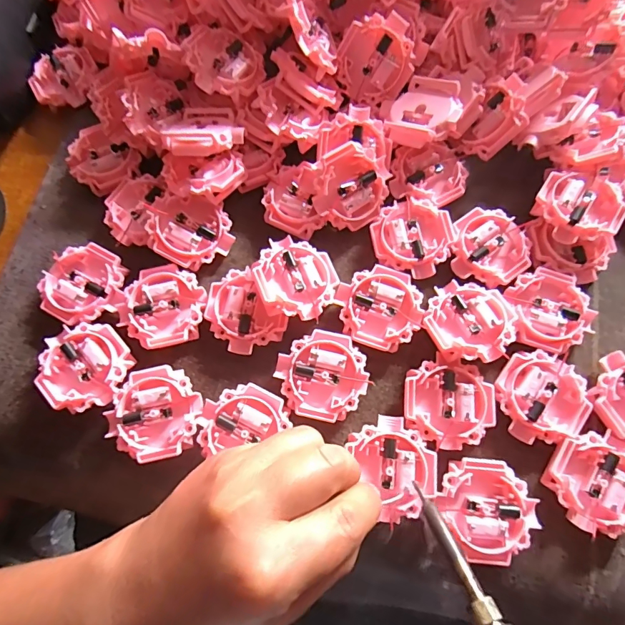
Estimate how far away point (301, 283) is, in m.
0.25
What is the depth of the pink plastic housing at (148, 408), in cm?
24.2
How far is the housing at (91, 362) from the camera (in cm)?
25.0
